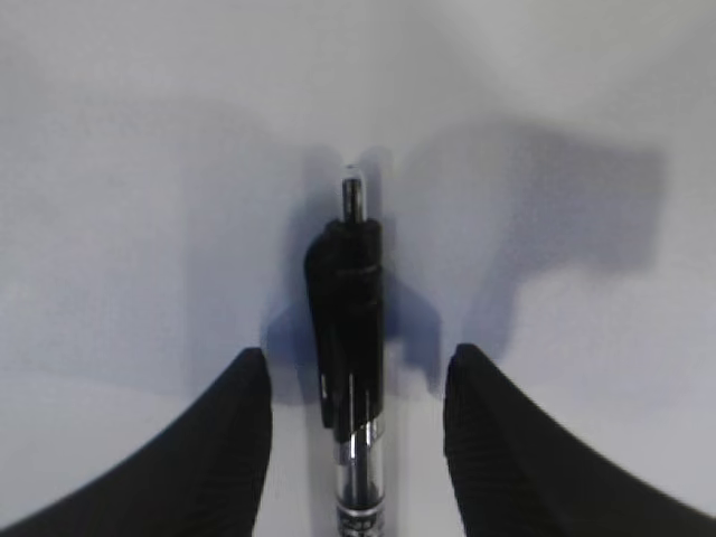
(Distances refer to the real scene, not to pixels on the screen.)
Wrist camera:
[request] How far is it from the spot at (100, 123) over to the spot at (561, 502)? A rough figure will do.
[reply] Approx. 99 millimeters
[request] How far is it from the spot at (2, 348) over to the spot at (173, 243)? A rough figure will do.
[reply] Approx. 45 millimeters
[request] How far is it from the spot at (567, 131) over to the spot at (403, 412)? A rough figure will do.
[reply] Approx. 71 millimeters
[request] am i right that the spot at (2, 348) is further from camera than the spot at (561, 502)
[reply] Yes
